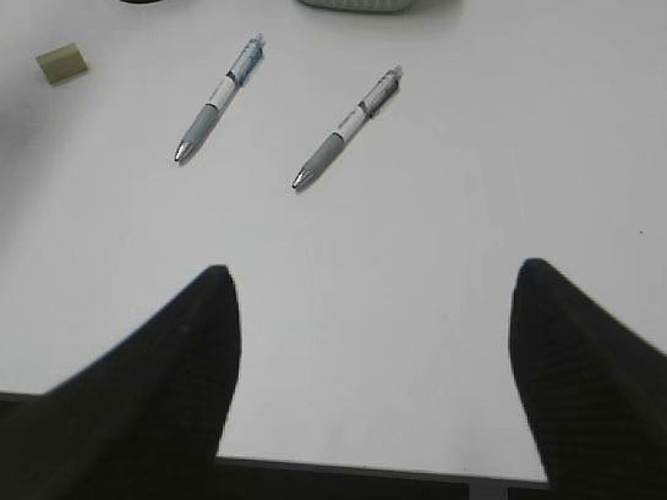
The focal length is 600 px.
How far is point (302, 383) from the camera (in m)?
0.341
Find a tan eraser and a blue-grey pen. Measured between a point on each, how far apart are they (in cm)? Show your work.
Tan eraser: pixel (65, 62), depth ≈ 48.4 cm
Blue-grey pen: pixel (250, 56), depth ≈ 49.8 cm
Difference across the image ≈ 14.4 cm
Depth difference = 49.8 - 48.4 = 1.4 cm
Straight-line distance = √(difference across the image² + depth difference²) = √(14.4² + 1.4²) = 14.5 cm
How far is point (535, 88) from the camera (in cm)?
49.1
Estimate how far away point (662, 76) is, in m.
0.501
